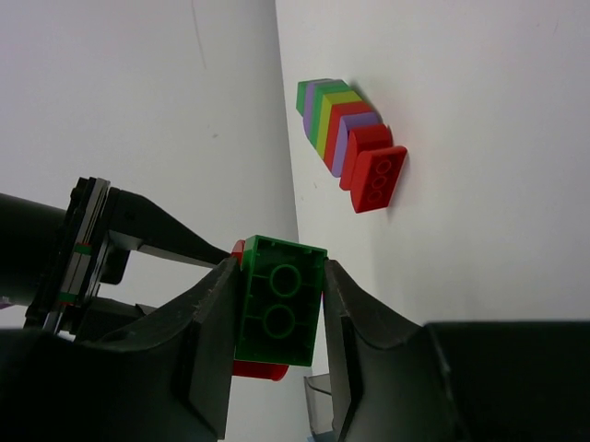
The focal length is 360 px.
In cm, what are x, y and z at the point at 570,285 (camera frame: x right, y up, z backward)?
(12.0, -2.9, -15.8)

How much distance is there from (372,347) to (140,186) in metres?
0.706

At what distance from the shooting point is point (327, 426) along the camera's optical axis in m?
0.487

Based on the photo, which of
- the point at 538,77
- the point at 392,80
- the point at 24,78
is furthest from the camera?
the point at 24,78

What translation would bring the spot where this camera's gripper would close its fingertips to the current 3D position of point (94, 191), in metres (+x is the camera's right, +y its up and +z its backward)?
(-0.096, 0.033, -0.032)

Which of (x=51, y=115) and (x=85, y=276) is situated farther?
(x=51, y=115)

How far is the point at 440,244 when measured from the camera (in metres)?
0.251

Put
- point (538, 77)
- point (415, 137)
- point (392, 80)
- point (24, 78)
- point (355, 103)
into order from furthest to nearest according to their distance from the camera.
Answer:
point (24, 78), point (355, 103), point (392, 80), point (415, 137), point (538, 77)

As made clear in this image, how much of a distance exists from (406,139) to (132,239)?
0.674 feet

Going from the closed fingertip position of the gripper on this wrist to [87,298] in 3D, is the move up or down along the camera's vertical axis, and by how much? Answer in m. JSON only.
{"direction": "down", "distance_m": 0.019}

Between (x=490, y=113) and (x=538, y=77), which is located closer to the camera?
(x=538, y=77)

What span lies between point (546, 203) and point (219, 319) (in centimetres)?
15.4

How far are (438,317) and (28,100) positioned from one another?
73.1 cm

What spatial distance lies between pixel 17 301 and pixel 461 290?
257 mm

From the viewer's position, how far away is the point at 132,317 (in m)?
0.176

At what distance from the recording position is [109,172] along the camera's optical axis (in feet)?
2.187

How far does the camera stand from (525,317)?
0.607 ft

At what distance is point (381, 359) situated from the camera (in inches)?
1.86

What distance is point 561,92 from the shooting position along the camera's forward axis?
15.1 cm

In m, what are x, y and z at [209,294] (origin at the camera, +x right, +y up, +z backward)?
(-0.025, -0.021, -0.102)

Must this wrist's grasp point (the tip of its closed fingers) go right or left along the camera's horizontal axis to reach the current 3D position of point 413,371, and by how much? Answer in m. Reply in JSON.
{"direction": "right", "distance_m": 0.021}

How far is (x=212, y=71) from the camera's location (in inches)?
27.01

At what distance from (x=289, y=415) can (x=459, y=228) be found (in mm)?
739

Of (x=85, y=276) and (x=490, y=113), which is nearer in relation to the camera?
(x=85, y=276)

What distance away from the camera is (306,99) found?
366 millimetres

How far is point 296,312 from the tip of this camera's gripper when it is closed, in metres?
0.020

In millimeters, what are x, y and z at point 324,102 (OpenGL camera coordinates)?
(23, 109, -331)
